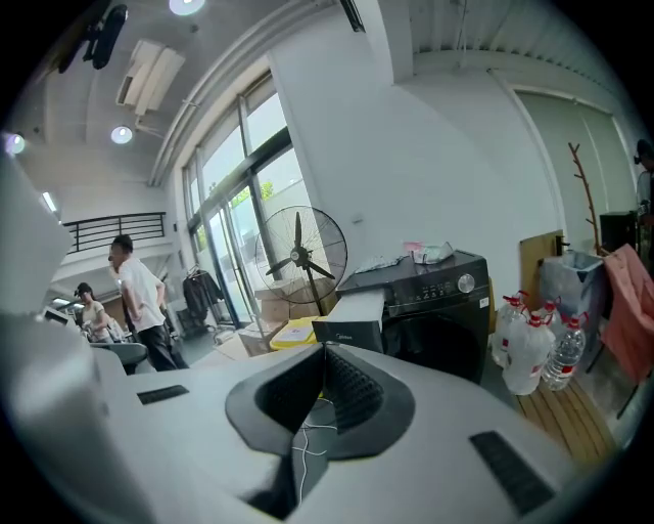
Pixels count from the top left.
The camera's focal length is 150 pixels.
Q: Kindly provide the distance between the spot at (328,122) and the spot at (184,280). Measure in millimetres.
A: Looks like 3654 millimetres.
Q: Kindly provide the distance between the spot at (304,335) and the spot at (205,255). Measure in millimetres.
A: Looks like 3308 millimetres.
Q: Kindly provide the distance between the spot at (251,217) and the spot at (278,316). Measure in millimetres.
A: Looks like 1573 millimetres.
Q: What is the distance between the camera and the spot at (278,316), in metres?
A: It's 1.570 metres away.
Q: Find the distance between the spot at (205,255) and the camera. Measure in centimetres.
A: I'd say 292.1 centimetres.
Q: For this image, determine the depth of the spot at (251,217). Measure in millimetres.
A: It's roughly 2196 millimetres from the lens.
